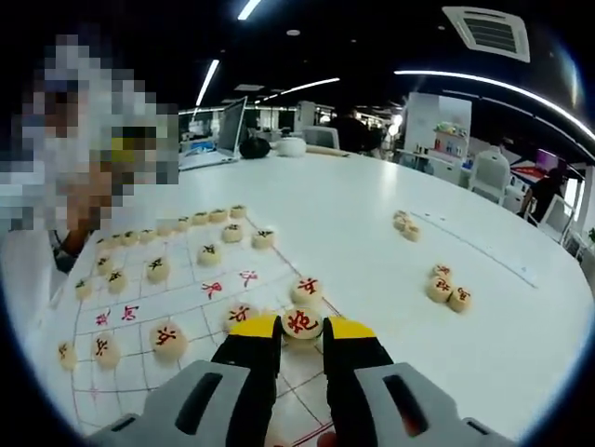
Question: With pixel (413, 331) as zero, what's the depth of pixel (289, 199)?
Answer: 23.7 centimetres

Question: What's the depth of pixel (205, 118) in this frame?
Answer: 475.1 centimetres

Question: Assess if pixel (414, 130) is at a larger distance from the camera than pixel (395, 196). Answer yes or no.
Answer: Yes

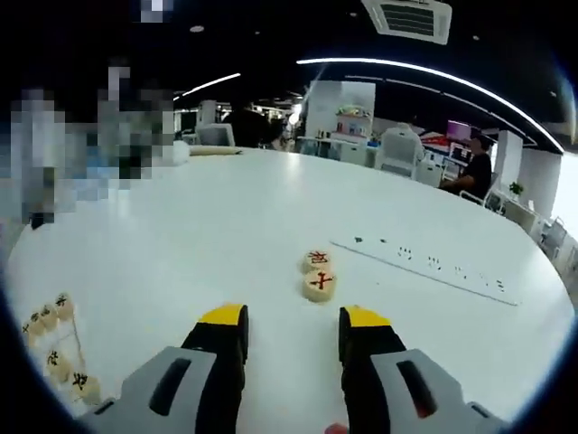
Question: With pixel (191, 290) as zero, what's the depth of pixel (321, 146)?
Answer: 339.4 centimetres

Question: What's the depth of pixel (312, 276) in this frame?
Answer: 15.0 centimetres

Question: Assess if pixel (316, 356) is at a larger distance from the camera than pixel (364, 287). Answer yes or no.
Answer: No

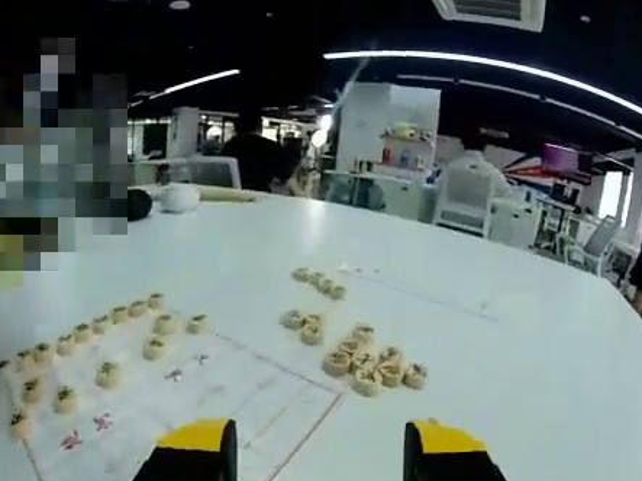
Question: What's the depth of pixel (360, 300) in this frame?
Answer: 43.8 centimetres

Question: Assess if pixel (380, 331) is at a larger distance from the camera than pixel (449, 67). Answer yes or no.
Answer: No

